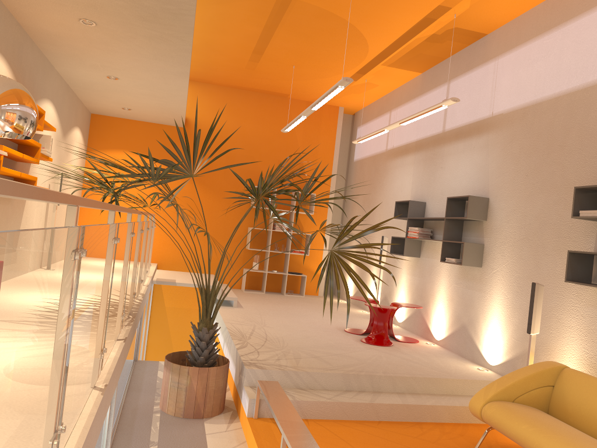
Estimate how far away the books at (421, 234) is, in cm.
704.6
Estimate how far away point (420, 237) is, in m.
7.04
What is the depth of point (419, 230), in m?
7.04
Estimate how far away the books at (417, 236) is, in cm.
705.3
